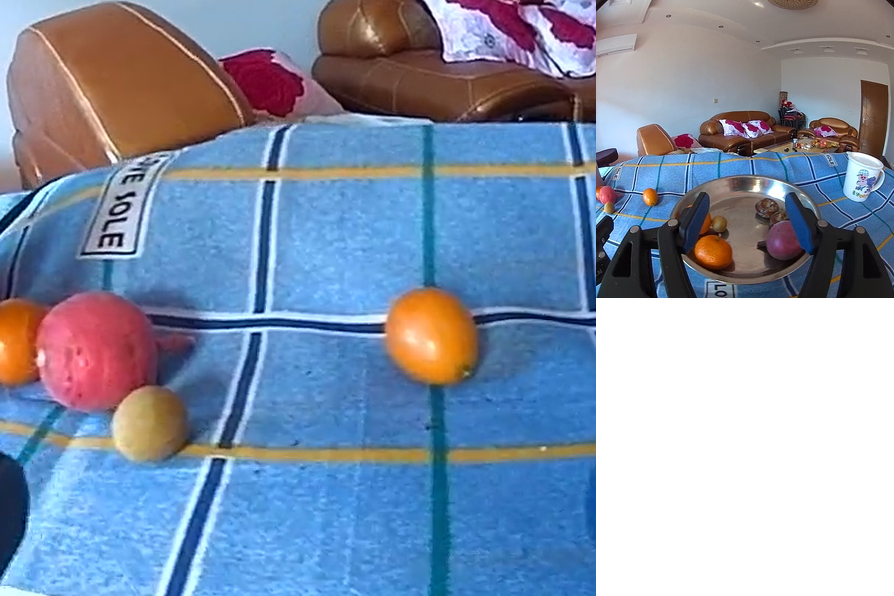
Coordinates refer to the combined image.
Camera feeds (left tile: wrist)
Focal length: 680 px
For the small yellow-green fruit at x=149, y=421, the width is 28 mm.
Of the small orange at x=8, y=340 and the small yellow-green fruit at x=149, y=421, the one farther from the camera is the small orange.
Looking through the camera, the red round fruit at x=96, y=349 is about 249 mm away.
